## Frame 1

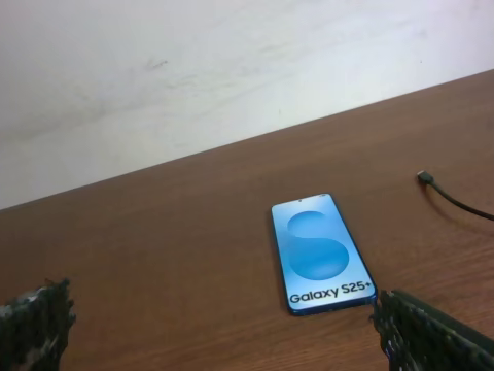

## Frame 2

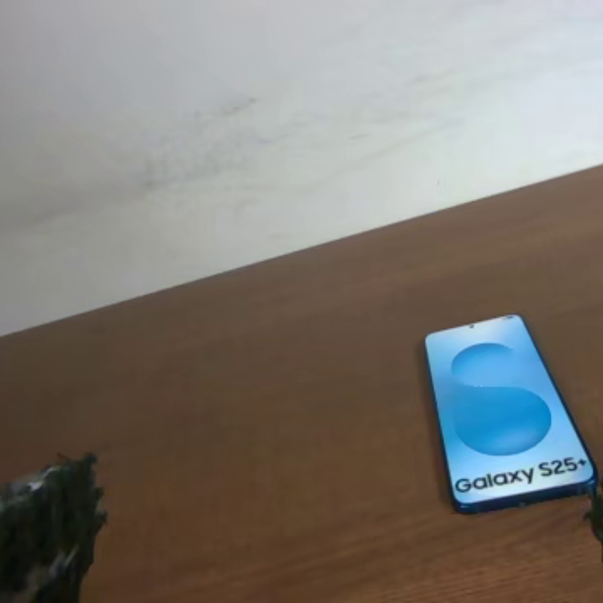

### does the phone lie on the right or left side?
right

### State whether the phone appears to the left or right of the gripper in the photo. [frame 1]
right

